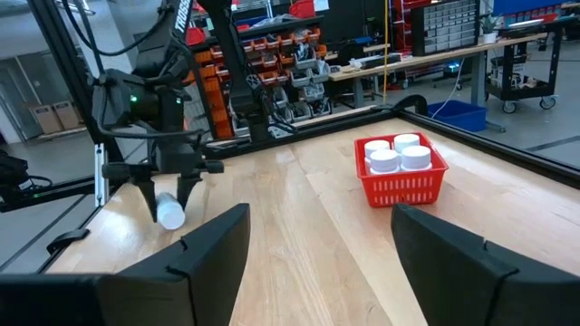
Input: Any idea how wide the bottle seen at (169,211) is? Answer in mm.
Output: about 40 millimeters
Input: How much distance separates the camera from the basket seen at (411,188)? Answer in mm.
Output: about 391 millimeters
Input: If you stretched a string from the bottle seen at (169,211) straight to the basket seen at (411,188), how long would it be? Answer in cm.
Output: about 36.0 centimeters
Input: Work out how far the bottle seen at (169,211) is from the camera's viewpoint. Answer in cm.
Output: about 45.6 centimeters
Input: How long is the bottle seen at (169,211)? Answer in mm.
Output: about 59 millimeters
